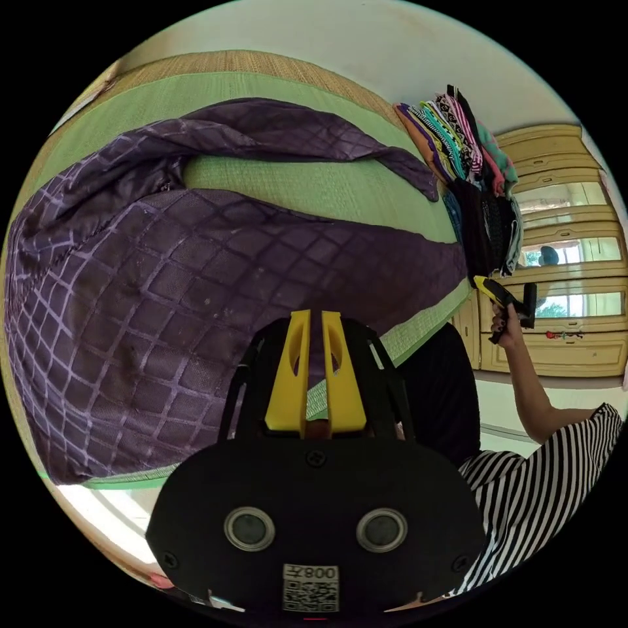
- Distance from pixel (x=182, y=331) to pixel (x=371, y=216) (centimetres)? Reply in plain English.
- Pixel (x=371, y=216) and pixel (x=182, y=331) are 36.0cm apart.
- Could you estimate how far pixel (x=200, y=286) is from the camera (centimetres)? Reply in plain English.
- In this image, the depth of pixel (x=200, y=286) is roughly 16.8cm.
- How distant is pixel (x=432, y=343) from pixel (x=186, y=251) (centimetres)? Reply in plain English.
- The distance separating pixel (x=186, y=251) and pixel (x=432, y=343) is roughly 50.6cm.
- Of pixel (x=186, y=251) and pixel (x=432, y=343), which one is farther from the camera? Reply in plain English.
- Of pixel (x=432, y=343) and pixel (x=186, y=251), the more remote from the camera is pixel (x=432, y=343).
- Does the camera see pixel (x=371, y=216) at a greater distance than pixel (x=419, y=264)?
- no
- Is pixel (x=428, y=312) less than 79cm out from the lens?
- yes
